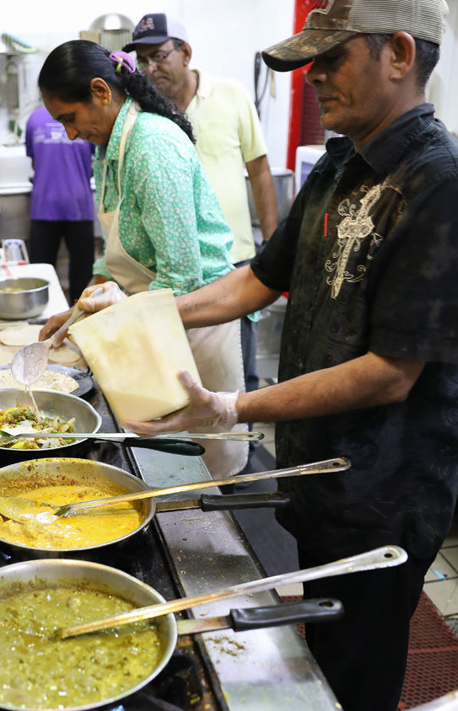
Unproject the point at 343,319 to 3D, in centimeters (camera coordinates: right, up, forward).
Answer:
(24, 7, 159)

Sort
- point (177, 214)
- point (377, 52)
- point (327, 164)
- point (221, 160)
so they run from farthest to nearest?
1. point (221, 160)
2. point (177, 214)
3. point (327, 164)
4. point (377, 52)

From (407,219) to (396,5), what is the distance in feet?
1.26

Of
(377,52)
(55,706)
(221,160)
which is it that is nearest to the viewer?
(55,706)

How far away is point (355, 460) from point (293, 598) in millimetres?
1538

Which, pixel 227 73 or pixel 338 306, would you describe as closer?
pixel 338 306

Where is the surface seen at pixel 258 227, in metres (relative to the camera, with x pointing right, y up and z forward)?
(0.21, 0.93, 5.63)

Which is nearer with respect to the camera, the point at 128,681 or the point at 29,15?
the point at 128,681

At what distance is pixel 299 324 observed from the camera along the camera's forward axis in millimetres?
1763

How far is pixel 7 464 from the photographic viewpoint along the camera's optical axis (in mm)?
1707

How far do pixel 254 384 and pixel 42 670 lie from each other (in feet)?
11.1

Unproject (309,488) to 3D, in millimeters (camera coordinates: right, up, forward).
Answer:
(181, -298, 1689)

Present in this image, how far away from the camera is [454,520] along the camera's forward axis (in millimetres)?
3671

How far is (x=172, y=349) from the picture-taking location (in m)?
1.55

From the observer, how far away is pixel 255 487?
11.7 feet

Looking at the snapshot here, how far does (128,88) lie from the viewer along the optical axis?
8.09ft

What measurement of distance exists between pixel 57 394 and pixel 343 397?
907 millimetres

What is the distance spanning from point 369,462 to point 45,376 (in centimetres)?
108

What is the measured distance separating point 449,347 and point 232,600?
0.61 metres

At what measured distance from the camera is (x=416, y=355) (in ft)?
4.73

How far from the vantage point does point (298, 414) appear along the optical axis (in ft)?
5.06

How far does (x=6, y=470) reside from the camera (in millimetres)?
1598

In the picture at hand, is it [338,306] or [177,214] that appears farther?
[177,214]
